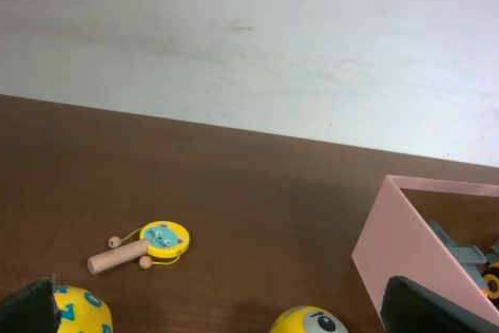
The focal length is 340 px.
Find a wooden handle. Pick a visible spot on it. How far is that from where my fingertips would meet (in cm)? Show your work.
Where the fingertips would meet: at (220, 296), depth ≈ 9.5 cm
Wooden handle: at (111, 258), depth ≈ 30.5 cm
Ahead = object depth − fingertip depth = 30.5 − 9.5 = 21.0 cm
Right of the fingertips ≈ -10.0 cm
Down from the fingertips ≈ 4.0 cm
Total distance = √(ahead² + right² + down²) = √(21.0² + (-10.0)² + 4.0²) = 23.6 cm
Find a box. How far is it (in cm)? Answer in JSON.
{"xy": [477, 210], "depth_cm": 33.3}
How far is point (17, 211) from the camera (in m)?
0.364
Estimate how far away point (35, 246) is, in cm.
32.6
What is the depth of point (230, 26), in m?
0.540
